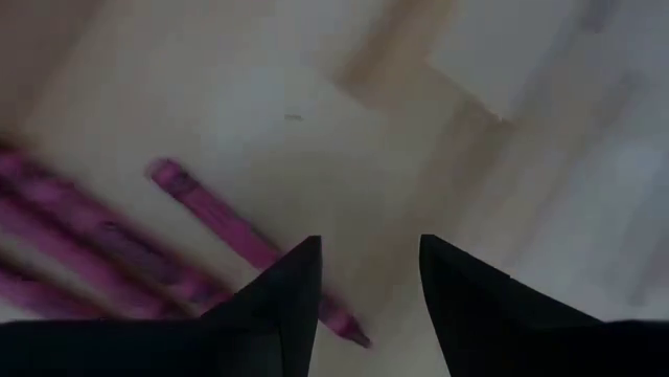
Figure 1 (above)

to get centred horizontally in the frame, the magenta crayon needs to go right.
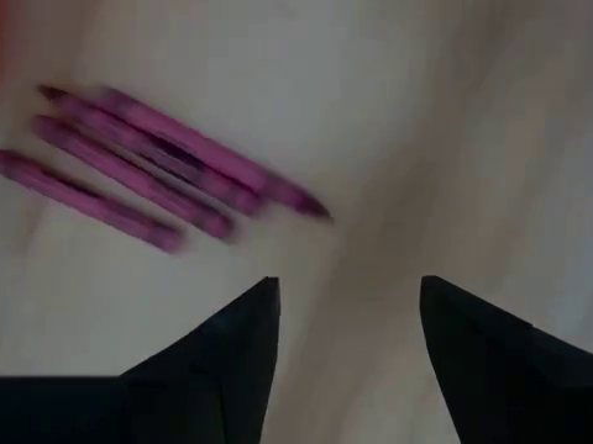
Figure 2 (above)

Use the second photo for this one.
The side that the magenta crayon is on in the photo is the left.
